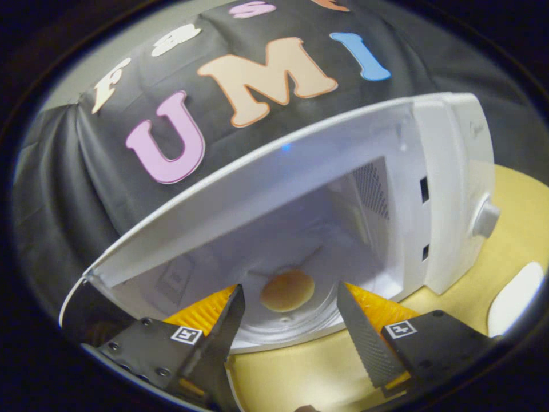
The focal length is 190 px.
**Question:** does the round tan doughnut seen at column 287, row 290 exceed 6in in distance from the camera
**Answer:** Yes

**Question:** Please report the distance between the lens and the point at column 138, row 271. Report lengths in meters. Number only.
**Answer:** 0.116

